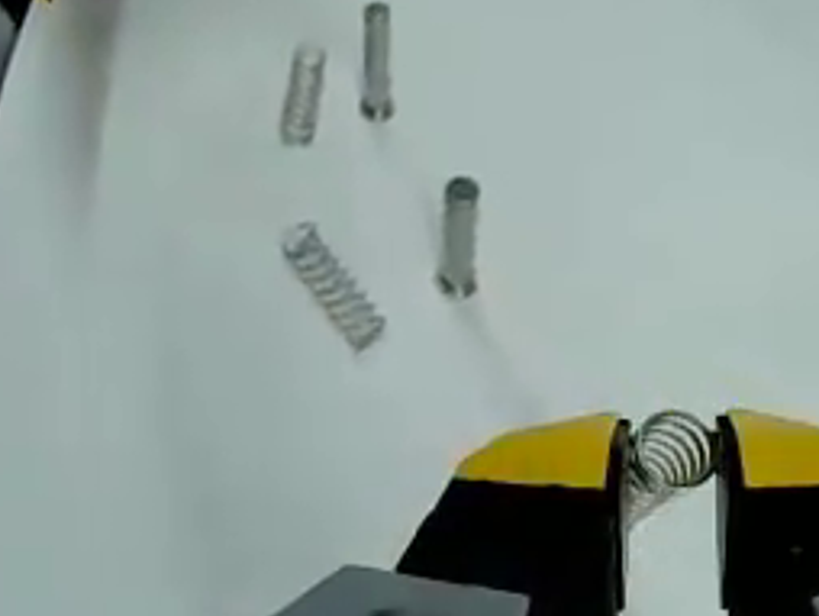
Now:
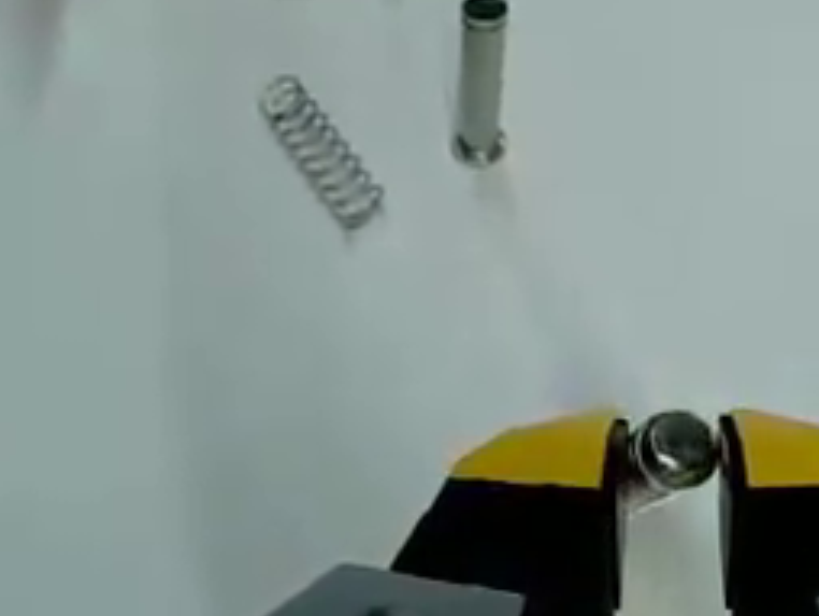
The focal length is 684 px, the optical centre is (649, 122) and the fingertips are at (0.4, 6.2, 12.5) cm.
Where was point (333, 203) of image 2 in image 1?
[345, 328]
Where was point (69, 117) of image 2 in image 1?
[108, 244]
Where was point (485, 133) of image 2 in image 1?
[462, 272]
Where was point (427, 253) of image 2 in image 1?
[420, 369]
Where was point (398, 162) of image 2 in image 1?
[393, 295]
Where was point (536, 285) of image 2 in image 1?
[506, 393]
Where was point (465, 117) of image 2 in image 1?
[447, 262]
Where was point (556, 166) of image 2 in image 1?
[520, 298]
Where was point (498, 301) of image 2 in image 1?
[476, 406]
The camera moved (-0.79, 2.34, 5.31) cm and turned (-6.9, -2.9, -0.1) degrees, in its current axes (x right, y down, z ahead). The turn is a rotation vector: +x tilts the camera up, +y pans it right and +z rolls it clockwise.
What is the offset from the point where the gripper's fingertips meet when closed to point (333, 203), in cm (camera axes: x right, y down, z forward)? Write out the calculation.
Match in image 1: (345, 328)
Lens distortion: too large to triangulate
Estimated depth ≈ 17.9 cm
Right of the camera ≈ -9.0 cm
Down from the camera ≈ 2.3 cm
Offset = (right, down, depth) − fingertips = (-9.0, 2.3, 17.9) − (0.4, 6.2, 12.5) = (-9.4, -3.9, 5.4) cm
Would closing now pinch that exact spot? no
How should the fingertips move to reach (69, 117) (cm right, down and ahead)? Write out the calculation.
Match in image 1: (108, 244)
Lens distortion: too large to triangulate
Estimated depth ≈ 16.9 cm
Right of the camera ≈ -19.6 cm
Down from the camera ≈ -0.2 cm
Offset = (right, down, depth) − fingertips = (-19.6, -0.2, 16.9) − (0.4, 6.2, 12.5) = (-20.0, -6.4, 4.4) cm
Would closing now pinch that exact spot? no
